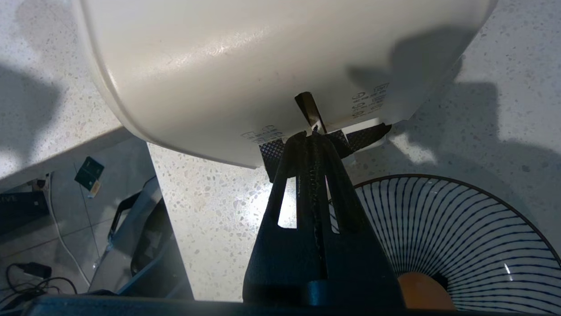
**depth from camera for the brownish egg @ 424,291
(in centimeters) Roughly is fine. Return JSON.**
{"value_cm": 19}

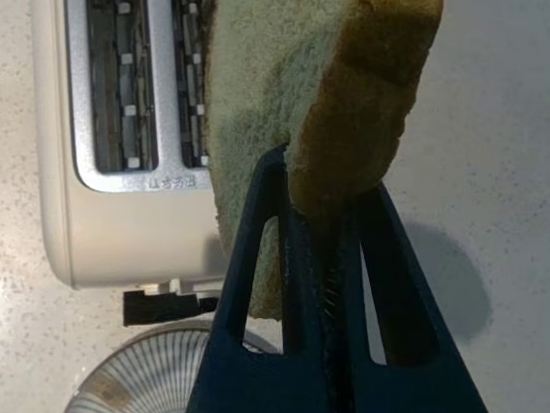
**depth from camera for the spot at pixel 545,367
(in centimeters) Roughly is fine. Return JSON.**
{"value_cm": 56}

